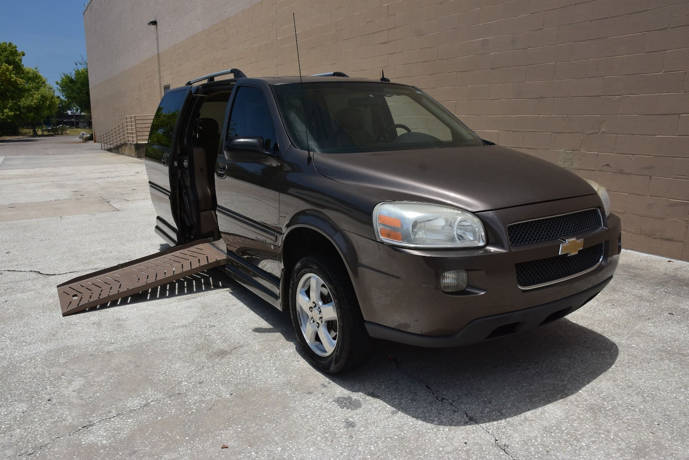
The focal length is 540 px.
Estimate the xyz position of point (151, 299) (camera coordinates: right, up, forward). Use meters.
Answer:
(-1.74, -0.63, 4.90)

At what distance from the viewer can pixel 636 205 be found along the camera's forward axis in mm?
5887

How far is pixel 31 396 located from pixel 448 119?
3556mm

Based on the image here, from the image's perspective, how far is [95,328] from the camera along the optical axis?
423cm

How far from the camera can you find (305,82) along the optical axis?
4.22m

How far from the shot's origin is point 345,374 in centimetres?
331

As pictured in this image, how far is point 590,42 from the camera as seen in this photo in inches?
238

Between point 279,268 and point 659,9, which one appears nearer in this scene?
point 279,268

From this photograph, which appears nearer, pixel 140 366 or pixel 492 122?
pixel 140 366

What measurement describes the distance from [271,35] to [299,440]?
1176 centimetres

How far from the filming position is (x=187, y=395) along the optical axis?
3.19m

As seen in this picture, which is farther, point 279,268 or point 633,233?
point 633,233

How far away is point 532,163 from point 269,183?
1.78m

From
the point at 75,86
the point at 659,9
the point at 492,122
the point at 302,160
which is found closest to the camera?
the point at 302,160

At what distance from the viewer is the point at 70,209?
984 cm

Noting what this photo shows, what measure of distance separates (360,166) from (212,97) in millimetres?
2879

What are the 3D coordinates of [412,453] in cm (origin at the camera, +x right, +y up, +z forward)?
(33, -107, 260)

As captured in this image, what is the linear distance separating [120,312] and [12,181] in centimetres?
1252

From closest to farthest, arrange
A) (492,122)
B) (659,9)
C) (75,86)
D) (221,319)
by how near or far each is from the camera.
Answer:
(221,319)
(659,9)
(492,122)
(75,86)

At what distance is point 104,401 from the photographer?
3143 mm

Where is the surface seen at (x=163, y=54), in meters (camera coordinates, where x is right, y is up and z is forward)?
(-7.31, 7.09, 21.84)

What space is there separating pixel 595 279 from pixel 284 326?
7.32ft

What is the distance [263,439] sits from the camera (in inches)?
108
